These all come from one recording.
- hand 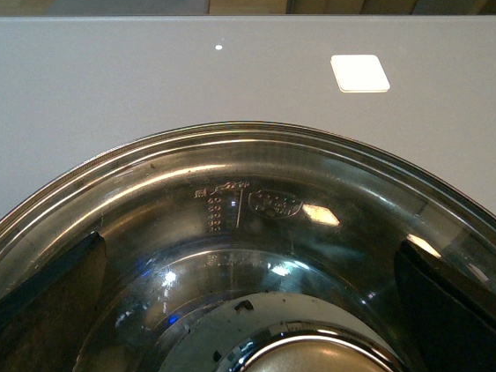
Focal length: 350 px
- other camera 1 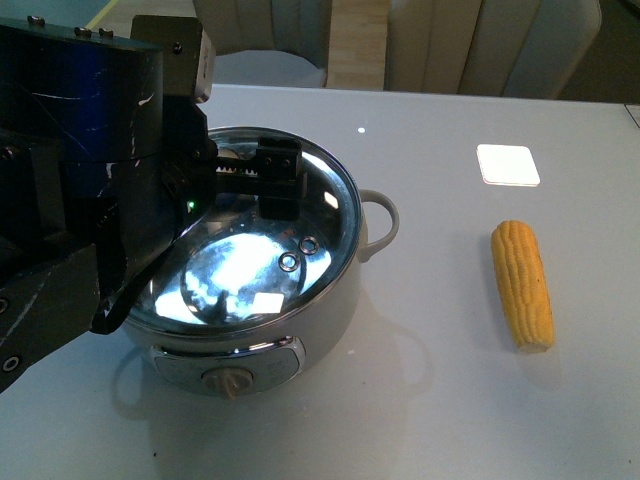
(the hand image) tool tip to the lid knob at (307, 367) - 1.6 inches
